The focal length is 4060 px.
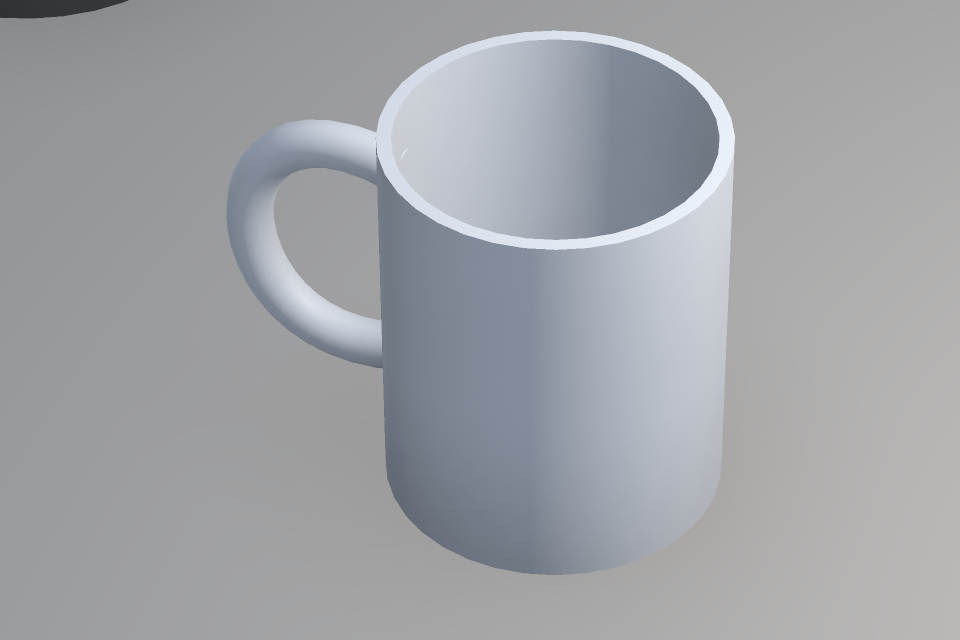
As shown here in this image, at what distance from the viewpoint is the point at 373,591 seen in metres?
0.825

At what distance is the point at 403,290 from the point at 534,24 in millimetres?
187

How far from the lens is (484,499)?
820 mm

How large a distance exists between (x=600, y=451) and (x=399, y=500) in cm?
5.5

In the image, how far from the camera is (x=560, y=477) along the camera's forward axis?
2.662ft

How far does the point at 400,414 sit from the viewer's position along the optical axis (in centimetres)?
82.6

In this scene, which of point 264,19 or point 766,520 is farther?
point 264,19

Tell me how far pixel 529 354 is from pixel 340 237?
131 mm

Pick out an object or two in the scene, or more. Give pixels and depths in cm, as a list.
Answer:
- mug (528, 339): 78.9 cm

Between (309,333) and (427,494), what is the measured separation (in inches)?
1.83

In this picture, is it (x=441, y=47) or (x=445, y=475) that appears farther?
(x=441, y=47)

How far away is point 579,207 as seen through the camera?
2.798ft

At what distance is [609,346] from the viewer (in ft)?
2.596

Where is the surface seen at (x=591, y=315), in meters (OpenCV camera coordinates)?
(0.022, -0.001, 0.785)

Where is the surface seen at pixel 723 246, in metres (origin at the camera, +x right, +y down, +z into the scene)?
(0.048, -0.015, 0.803)

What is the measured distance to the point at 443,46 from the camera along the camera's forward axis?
968 mm

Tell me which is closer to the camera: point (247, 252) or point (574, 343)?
point (574, 343)

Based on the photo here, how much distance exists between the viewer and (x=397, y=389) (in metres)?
0.823
